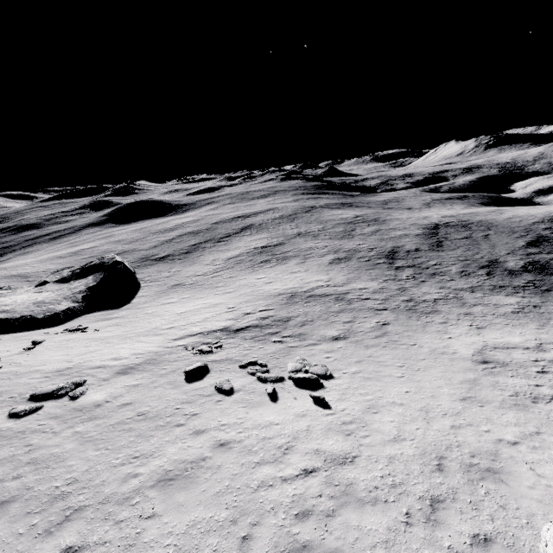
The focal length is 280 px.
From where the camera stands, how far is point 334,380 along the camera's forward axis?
1347 centimetres

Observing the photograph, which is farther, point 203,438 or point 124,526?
point 203,438

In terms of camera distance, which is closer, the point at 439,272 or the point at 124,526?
the point at 124,526

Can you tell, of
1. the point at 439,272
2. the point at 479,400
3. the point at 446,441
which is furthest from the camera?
the point at 439,272

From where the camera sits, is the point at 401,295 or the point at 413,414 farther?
the point at 401,295

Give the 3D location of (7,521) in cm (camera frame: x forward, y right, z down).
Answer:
(696, -678, 617)

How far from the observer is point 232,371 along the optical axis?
1462cm

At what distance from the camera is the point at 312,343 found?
18.0 meters

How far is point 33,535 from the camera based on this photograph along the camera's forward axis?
21.7 feet

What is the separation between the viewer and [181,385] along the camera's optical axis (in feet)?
43.6

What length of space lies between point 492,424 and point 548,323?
16.9m

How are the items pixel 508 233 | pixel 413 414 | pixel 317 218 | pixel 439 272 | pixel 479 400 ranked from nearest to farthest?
pixel 413 414
pixel 479 400
pixel 439 272
pixel 508 233
pixel 317 218

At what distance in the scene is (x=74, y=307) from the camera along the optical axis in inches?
1230

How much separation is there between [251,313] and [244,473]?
16.0 metres

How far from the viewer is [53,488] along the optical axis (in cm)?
785

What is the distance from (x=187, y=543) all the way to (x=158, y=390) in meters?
7.46

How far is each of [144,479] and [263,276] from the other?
30141 millimetres

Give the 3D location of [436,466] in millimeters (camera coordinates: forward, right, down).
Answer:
(8219, 4764, 5638)

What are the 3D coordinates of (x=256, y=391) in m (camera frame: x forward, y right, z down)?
(12.57, -0.92, 5.24)

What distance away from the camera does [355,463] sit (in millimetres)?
8328

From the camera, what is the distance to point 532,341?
58.5ft

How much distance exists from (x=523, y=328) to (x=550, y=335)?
1.44m

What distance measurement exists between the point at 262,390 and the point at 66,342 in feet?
55.4
